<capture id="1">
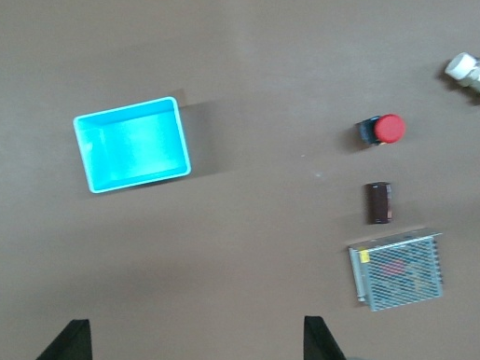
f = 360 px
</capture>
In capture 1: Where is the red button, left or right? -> right
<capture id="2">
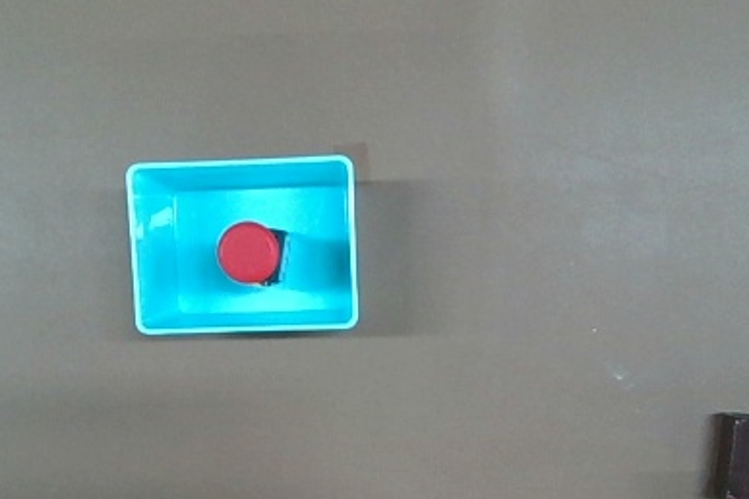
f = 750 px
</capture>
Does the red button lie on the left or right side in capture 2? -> left
